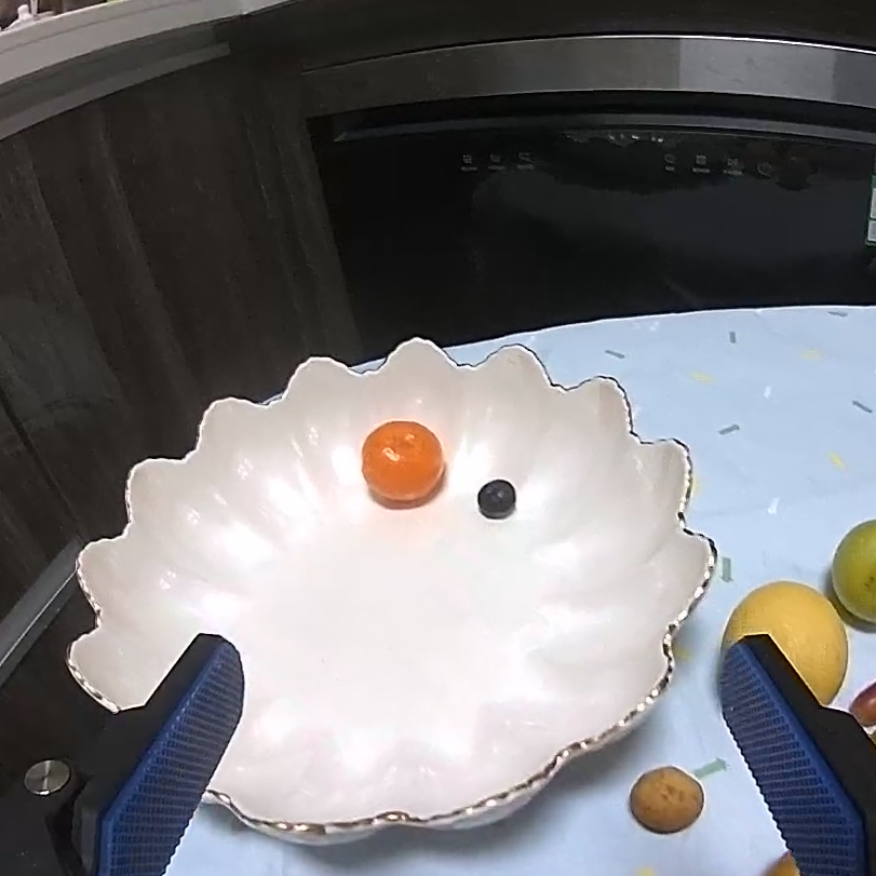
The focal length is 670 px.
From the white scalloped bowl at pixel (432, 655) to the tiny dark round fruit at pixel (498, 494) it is 9.7 centimeters.
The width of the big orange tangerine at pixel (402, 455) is 4.5 centimeters.
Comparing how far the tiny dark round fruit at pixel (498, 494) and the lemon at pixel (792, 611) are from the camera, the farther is the tiny dark round fruit.
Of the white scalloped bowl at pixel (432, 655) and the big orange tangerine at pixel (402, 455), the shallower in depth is the white scalloped bowl.
